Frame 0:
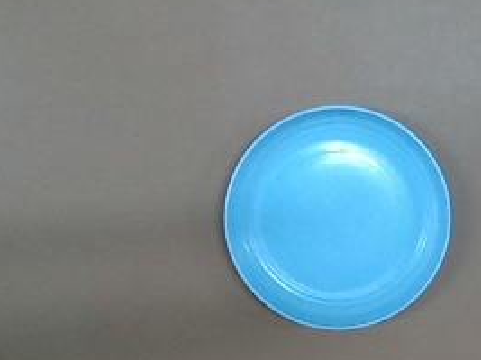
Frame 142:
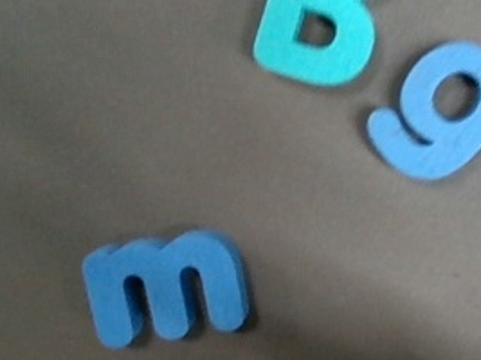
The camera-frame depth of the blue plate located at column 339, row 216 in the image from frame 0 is 0.617 metres.
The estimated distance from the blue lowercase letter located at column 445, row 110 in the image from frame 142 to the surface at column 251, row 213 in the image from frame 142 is 0.052 metres.
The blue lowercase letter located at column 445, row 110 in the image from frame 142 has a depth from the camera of 0.158 metres.
